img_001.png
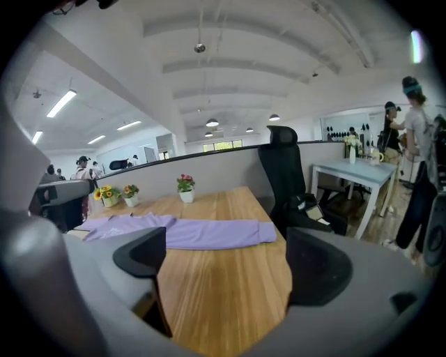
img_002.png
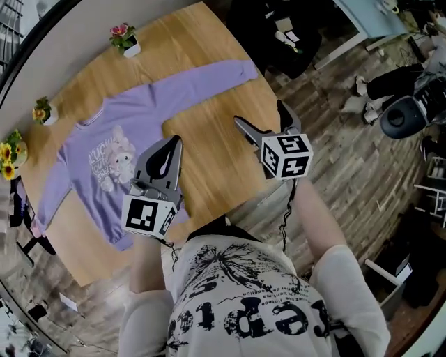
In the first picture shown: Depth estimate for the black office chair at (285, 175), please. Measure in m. Roughly 0.69 m.
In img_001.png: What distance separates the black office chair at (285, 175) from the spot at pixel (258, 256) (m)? Roughly 0.65 m.
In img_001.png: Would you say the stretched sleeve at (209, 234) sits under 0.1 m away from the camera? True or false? False.
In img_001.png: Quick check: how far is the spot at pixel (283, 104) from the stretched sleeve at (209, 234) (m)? Roughly 6.70 m.
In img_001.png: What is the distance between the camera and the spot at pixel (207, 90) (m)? Roughly 3.32 m.
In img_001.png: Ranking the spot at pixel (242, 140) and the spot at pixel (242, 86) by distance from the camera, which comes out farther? The spot at pixel (242, 140).
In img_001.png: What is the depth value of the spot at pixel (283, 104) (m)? Roughly 4.47 m.
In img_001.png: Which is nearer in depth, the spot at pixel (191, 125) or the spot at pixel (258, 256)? The spot at pixel (258, 256).
